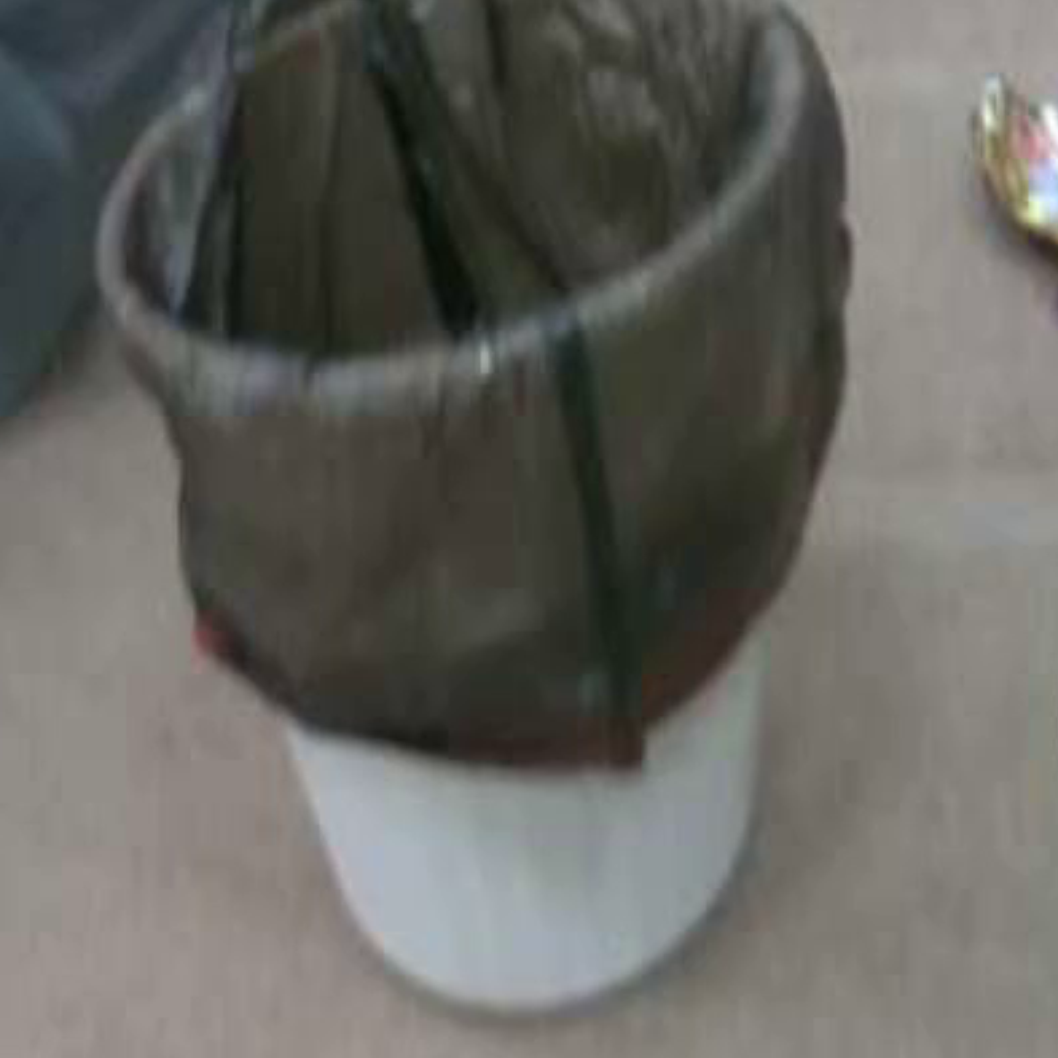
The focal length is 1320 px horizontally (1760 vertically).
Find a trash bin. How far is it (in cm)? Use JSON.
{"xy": [479, 269], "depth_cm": 61.3}
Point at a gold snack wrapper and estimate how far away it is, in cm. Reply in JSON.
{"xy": [1032, 162], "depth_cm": 83.8}
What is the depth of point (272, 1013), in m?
0.591
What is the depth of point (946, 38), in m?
1.003
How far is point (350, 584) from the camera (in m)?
0.416
